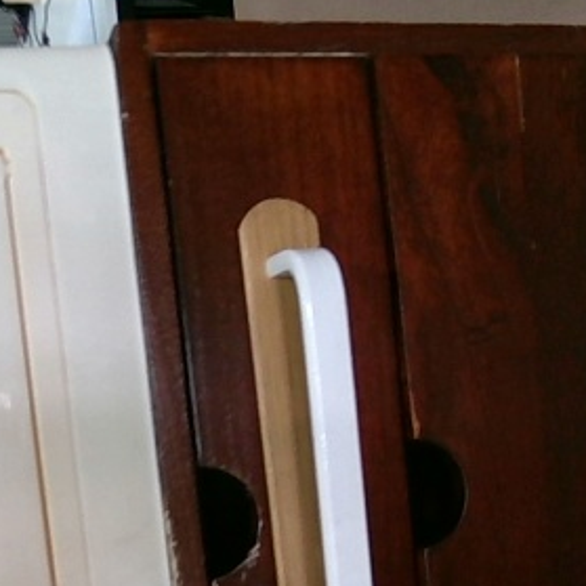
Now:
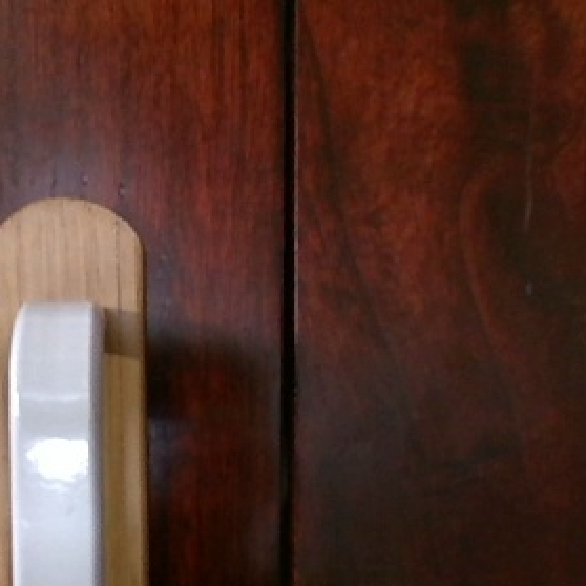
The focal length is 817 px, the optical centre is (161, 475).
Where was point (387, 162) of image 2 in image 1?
[430, 173]
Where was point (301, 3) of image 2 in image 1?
[382, 94]
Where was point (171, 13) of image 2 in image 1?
[320, 101]
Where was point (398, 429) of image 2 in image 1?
[450, 311]
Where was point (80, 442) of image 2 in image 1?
[338, 310]
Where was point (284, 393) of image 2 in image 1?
[393, 296]
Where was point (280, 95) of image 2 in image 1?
[376, 141]
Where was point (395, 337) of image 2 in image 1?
[444, 263]
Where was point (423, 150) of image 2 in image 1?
[446, 166]
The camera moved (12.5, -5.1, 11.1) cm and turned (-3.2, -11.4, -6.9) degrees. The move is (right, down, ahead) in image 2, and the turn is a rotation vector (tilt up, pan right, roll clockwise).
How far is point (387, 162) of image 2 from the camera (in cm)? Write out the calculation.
Same point in image 1: (430, 173)
Lens distortion: small
Without the rotation = (430, 173) rotated by (3.2, 11.4, 6.9) degrees = (678, 137)
Parallax in x = 678 - 387 = 291 px
Pixels from centre = 678 - 161 = 517 px
Depth = (focal length × move right - pixels from centre × move ahead) / parallax = (817 × 12.5 - 517 × 11.1) / 291 = (10212.5 - 5738.7) / 291 = 4473.8 / 291 = 15.4 cm
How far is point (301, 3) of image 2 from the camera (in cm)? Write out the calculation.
Same point in image 1: (382, 94)
Lens distortion: small
Without the rotation = (382, 94) rotated by (3.2, 11.4, 6.9) degrees = (633, 44)
Parallax in x = 633 - 301 = 332 px
Pixels from centre = 633 - 161 = 472 px
Depth = (focal length × move right - pixels from centre × move ahead) / parallax = (817 × 12.5 - 472 × 11.1) / 332 = (10212.5 - 5239.2) / 332 = 4973.3 / 332 = 15.0 cm
